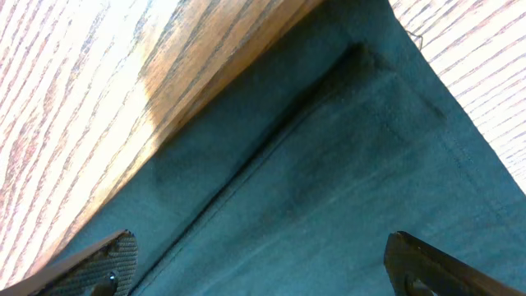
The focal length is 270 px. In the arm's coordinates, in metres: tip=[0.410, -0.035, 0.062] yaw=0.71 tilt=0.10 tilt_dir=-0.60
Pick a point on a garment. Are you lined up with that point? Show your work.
Garment: at (333, 155)
Where the gripper would land: (258, 148)
Offset right in the picture ~ 0.044 m
Offset up in the picture ~ -0.005 m
Picture right, in the arm's axes = (cos(yaw), sin(yaw)) = (cos(0.71), sin(0.71)) = (0.758, 0.652)
Picture up, in the arm's axes = (-sin(yaw), cos(yaw)) = (-0.652, 0.758)
Move = offset right * picture right + offset up * picture up = 0.044 * (0.758, 0.652) + (-0.005) * (-0.652, 0.758) = (0.037, 0.025) m
New position = tip + move = (0.410, -0.035) + (0.037, 0.025) = (0.447, -0.010) m
Distance to move = sqrt(0.037**2 + 0.025**2) = 0.045 m
Lined up (within 0.02 m)? 0.045 >= 0.02, so no
